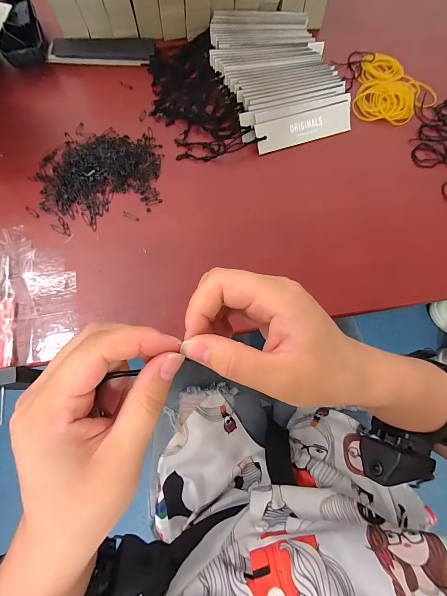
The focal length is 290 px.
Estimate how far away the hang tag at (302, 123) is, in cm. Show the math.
Edges: (257, 142), (350, 111)
Physical span ≈ 11.9 cm
Apparent span = √((350 - 257)² + (142 - 111)²) = 98 px
Distance = focal length · physical span / apparent span = 290 · 11.9 / 98 = 35.2 cm
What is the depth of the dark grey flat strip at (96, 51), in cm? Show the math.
Edges: (52, 46), (155, 50)
Physical span ≈ 13.7 cm
Apparent span = √((155 - 52)² + (50 - 46)²) = 103 px
Distance = focal length · physical span / apparent span = 290 · 13.7 / 103 = 38.6 cm
